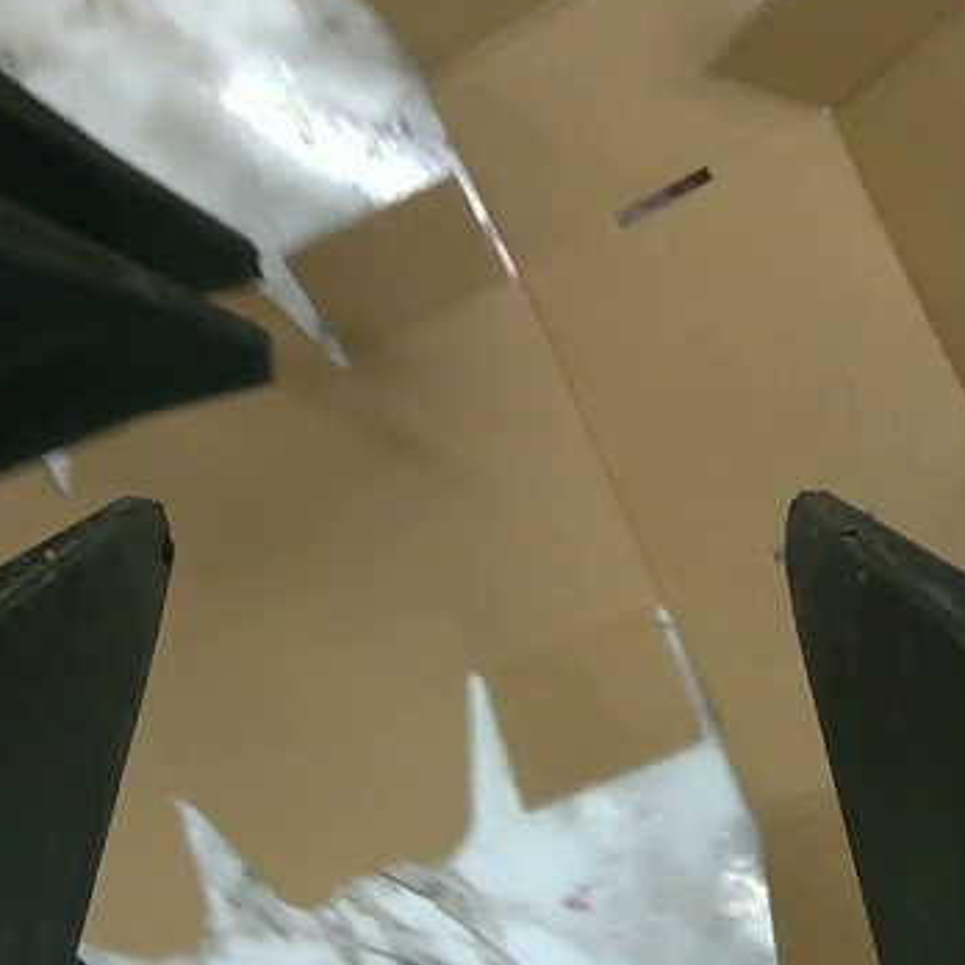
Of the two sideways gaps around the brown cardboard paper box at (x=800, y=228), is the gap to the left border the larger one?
yes
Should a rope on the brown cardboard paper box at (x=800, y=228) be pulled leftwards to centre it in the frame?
yes
